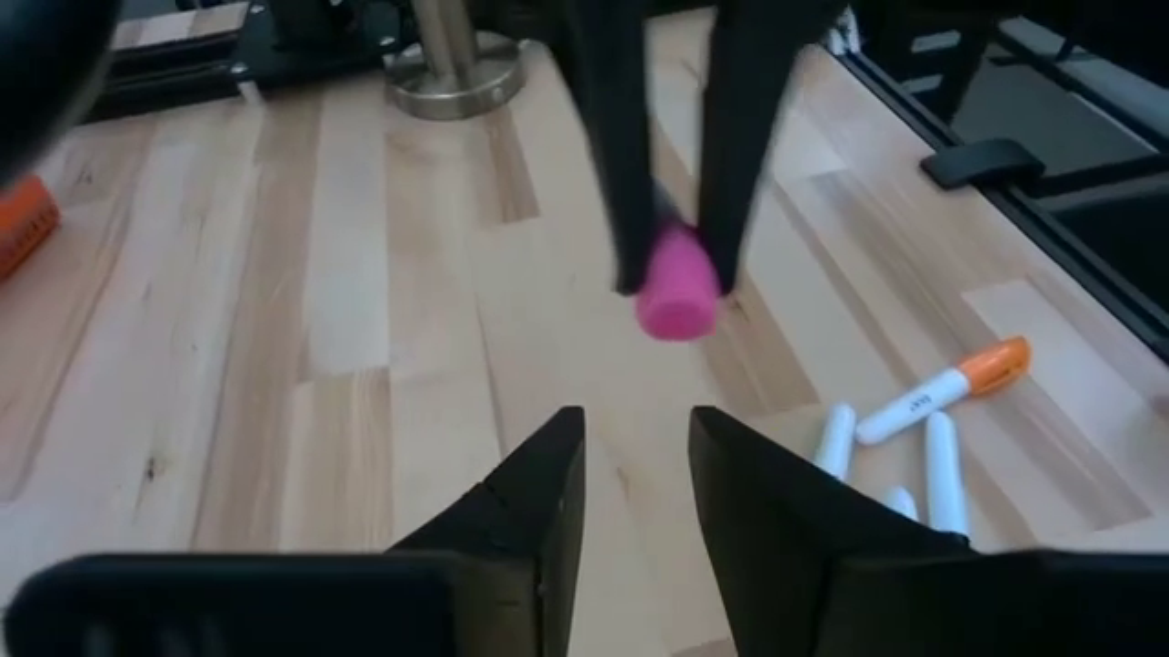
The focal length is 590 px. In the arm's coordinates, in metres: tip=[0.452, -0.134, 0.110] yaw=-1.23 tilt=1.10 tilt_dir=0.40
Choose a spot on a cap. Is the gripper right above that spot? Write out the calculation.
Cap: at (676, 300)
Where the gripper would land: (666, 628)
Gap right in the picture: about 0.008 m
Gap up in the picture: about 0.010 m
Picture right, in the arm's axes = (cos(yaw), sin(yaw)) = (cos(-1.23), sin(-1.23)) = (0.334, -0.942)
Picture up, in the arm's axes = (-sin(yaw), cos(yaw)) = (0.942, 0.334)
Move = gap right * picture right + gap up * picture up = 0.008 * (0.334, -0.942) + 0.010 * (0.942, 0.334) = (0.012, -0.004) m
Goal = tip + move = (0.452, -0.134) + (0.012, -0.004) = (0.464, -0.138) m
Length of the move = sqrt(0.012^2 + (-0.004)^2) = 0.013 m
Lined up (within 0.02 m)? 0.013 < 0.02, so yes
